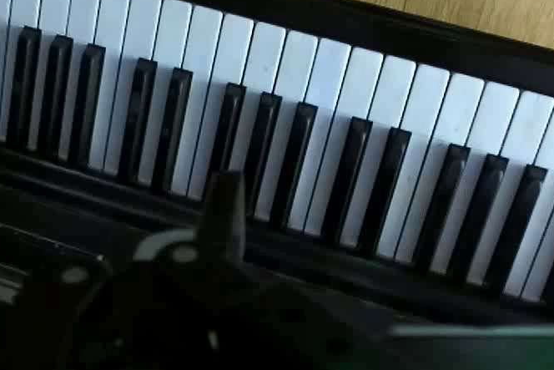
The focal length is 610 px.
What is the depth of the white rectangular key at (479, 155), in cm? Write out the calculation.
Physical span ~ 14.2 cm
Edges: (441, 272), (503, 85)
Apparent span = sqrt((503 - 441)**2 + (272 - 85)**2) = 197 px
Distance = focal length * physical span / apparent span = 610 * 14.2 / 197 = 44.0 cm
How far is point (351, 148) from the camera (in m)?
0.437
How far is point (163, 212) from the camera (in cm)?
46.1
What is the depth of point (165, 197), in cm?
47.1
